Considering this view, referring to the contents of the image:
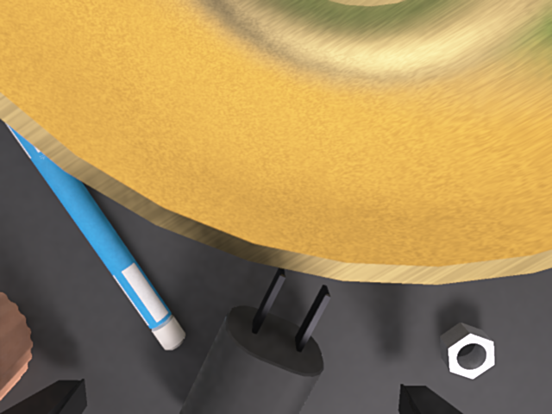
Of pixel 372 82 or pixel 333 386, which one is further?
pixel 333 386

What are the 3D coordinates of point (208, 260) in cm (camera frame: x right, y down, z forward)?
(-1.9, 1.5, 11.9)

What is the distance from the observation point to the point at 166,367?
0.416ft

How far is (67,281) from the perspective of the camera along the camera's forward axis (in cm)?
12.0

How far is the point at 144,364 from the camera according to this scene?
0.414 ft

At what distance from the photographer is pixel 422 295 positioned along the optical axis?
0.123m

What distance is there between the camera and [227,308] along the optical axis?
0.122 metres

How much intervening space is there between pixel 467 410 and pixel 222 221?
11.5 cm

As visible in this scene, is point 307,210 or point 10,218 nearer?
point 307,210

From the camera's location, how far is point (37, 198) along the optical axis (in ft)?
0.373

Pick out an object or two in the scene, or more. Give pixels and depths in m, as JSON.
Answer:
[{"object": "nut", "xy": [473, 358], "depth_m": 0.125}, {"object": "pen", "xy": [108, 247], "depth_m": 0.110}, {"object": "charger", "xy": [260, 360], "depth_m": 0.099}]

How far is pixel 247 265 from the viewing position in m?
0.119

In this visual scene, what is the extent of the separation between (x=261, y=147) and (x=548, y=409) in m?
0.127

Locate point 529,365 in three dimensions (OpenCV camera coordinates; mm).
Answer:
(78, 49, 129)

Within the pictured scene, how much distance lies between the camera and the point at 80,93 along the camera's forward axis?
0.069 meters

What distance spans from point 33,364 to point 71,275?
32 millimetres

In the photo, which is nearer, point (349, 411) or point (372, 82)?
point (372, 82)

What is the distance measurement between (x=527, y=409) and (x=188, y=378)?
10.8 cm
